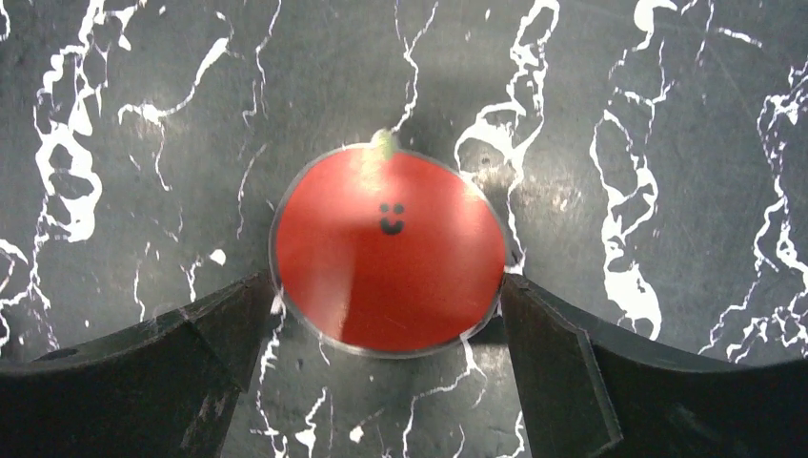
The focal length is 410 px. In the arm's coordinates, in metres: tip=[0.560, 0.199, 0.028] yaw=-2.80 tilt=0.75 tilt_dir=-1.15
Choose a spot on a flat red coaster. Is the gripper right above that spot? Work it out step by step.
Flat red coaster: at (389, 248)
Where the gripper would land: (383, 282)
Gap right in the picture ~ 0.002 m
Gap up in the picture ~ 0.013 m
Picture right, in the arm's axes = (cos(yaw), sin(yaw)) = (cos(-2.80), sin(-2.80)) = (-0.942, -0.335)
Picture up, in the arm's axes = (-sin(yaw), cos(yaw)) = (0.335, -0.942)
Move = gap right * picture right + gap up * picture up = 0.002 * (-0.942, -0.335) + 0.013 * (0.335, -0.942) = (0.002, -0.013) m
Goal = tip + move = (0.560, 0.199) + (0.002, -0.013) = (0.562, 0.186) m
Distance to move = sqrt(0.002**2 + (-0.013)**2) = 0.013 m
Lined up (within 0.02 m)? 0.013 < 0.02, so yes
